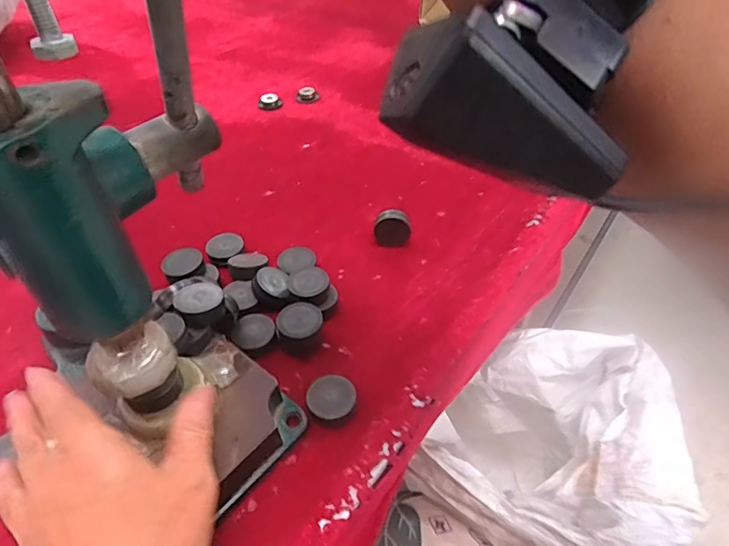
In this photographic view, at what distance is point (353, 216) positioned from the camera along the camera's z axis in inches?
18.92

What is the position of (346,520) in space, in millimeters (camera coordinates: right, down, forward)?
(-10, 140, 280)

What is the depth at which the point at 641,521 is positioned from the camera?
38.1cm

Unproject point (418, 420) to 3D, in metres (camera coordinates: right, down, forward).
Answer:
(0.036, 0.099, 0.330)

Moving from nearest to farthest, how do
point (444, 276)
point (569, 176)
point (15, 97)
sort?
1. point (569, 176)
2. point (15, 97)
3. point (444, 276)

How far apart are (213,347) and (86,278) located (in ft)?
0.440

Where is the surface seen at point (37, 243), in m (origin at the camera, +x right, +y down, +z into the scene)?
(-0.125, -0.011, 0.189)

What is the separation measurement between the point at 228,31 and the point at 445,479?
32.45 inches

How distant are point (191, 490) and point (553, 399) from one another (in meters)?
0.505

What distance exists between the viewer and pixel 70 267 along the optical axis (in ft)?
0.660

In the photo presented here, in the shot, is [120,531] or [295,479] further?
[295,479]

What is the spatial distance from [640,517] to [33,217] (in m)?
0.447

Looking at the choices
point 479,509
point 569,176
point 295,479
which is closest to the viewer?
point 569,176

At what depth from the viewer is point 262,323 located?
0.374m

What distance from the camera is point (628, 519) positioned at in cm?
37.8

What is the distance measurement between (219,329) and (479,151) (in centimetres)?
27.1

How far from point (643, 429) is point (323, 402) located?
33.0 centimetres

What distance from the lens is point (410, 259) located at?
17.48 inches

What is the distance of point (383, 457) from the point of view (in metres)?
0.305

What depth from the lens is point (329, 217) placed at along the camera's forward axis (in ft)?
1.580

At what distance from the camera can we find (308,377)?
1.158ft

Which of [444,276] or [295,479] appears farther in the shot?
[444,276]

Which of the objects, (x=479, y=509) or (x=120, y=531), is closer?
(x=120, y=531)
